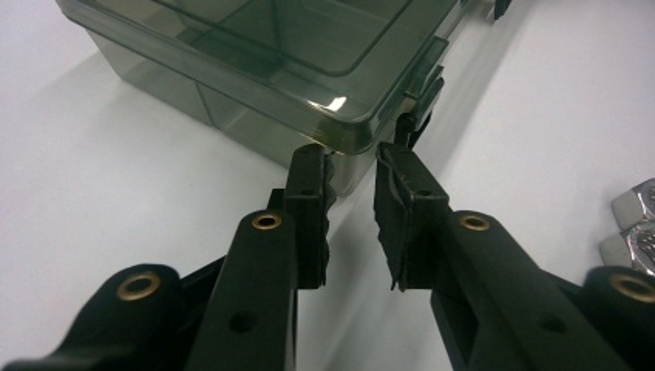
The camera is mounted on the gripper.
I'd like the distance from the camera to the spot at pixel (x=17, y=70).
0.161 metres
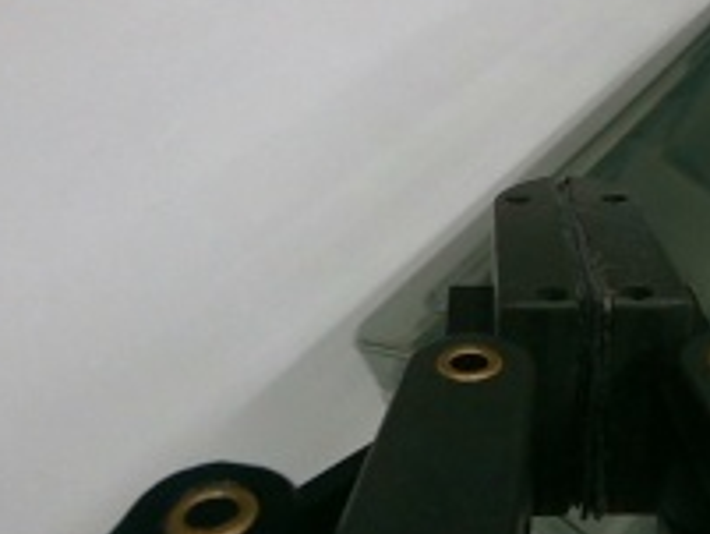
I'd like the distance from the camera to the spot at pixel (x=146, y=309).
0.223 metres
